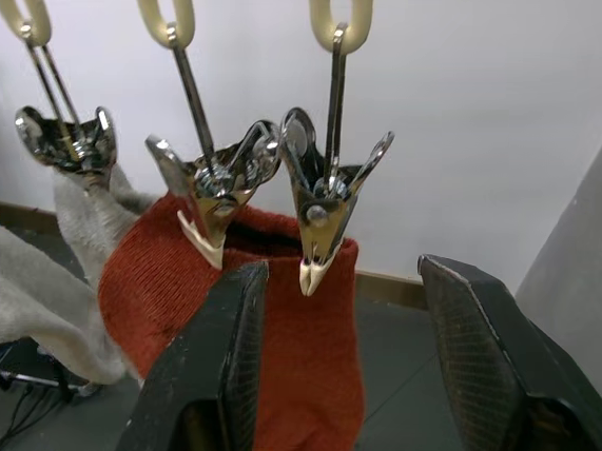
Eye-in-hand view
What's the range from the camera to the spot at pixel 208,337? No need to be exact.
0.07 m, roughly.
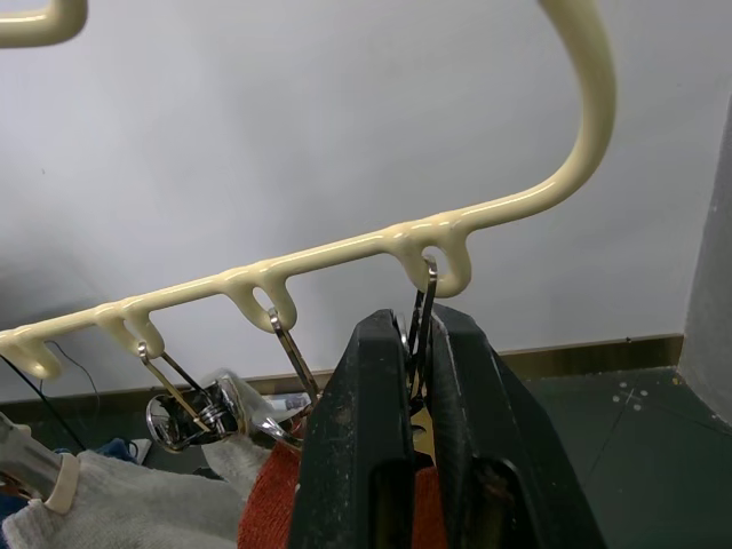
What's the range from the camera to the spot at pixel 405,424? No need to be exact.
0.07 m, roughly.
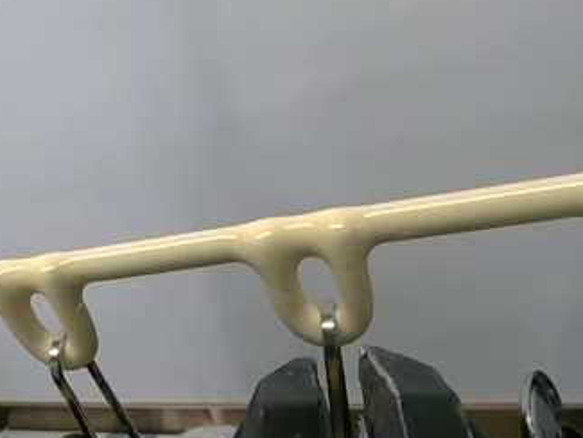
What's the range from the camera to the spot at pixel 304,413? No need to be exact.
0.08 m, roughly.
